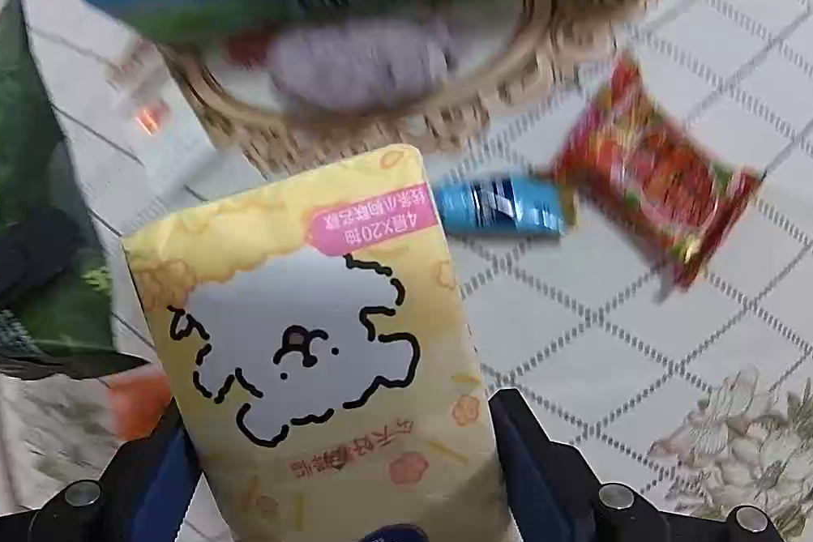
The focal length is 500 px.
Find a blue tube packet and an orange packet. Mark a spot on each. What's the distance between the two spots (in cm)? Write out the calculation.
Blue tube packet: at (498, 206), depth ≈ 26.8 cm
Orange packet: at (138, 404), depth ≈ 29.1 cm
Offset across the image ≈ 24.9 cm
Depth offset = 29.1 − 26.8 = 2.3 cm
Distance = √(offset across the image² + depth offset²) = √(24.9² + 2.3²) = 25.0 cm
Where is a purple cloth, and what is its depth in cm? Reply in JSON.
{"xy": [361, 64], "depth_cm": 29.2}
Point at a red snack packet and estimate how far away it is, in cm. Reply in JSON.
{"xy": [652, 177], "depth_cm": 24.3}
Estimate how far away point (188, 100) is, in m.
0.34
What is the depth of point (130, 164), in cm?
35.2
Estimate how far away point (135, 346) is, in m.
0.35
